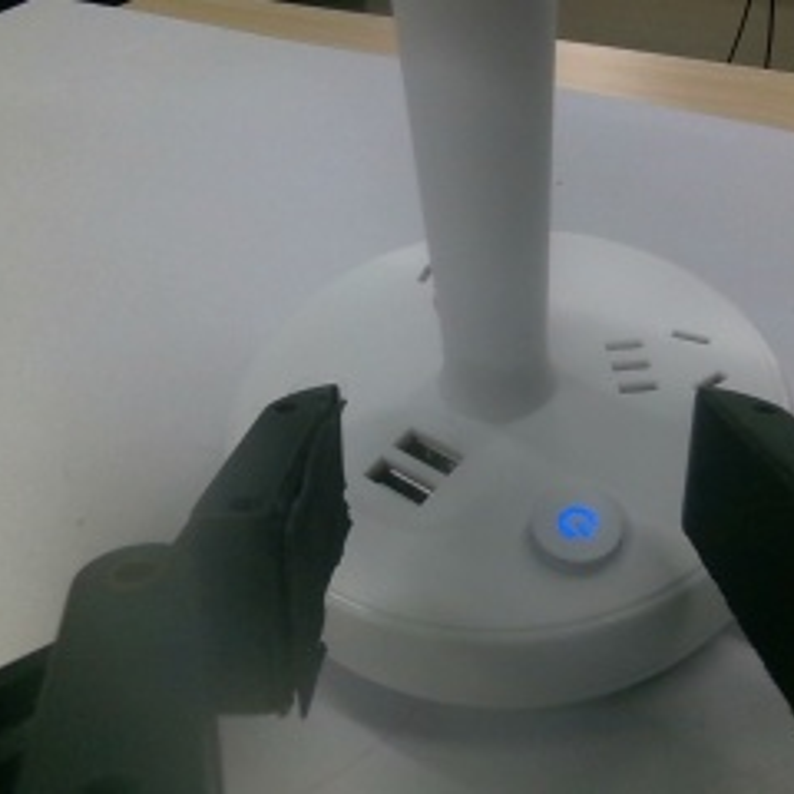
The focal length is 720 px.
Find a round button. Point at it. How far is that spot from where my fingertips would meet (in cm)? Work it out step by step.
Where the fingertips would meet: at (509, 438), depth ~ 11.2 cm
Round button: at (577, 521), depth ~ 12.0 cm
Ahead = object depth - fingertip depth = 12.0 - 11.2 = 0.8 cm
Right of the fingertips ~ 1.2 cm
Down from the fingertips ~ 1.4 cm
Distance = sqrt(ahead**2 + right**2 + down**2) = sqrt(0.8**2 + 1.2**2 + 1.4**2) = 2.0 cm
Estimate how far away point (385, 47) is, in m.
0.395
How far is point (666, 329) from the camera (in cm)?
15.4
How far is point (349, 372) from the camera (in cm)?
15.3
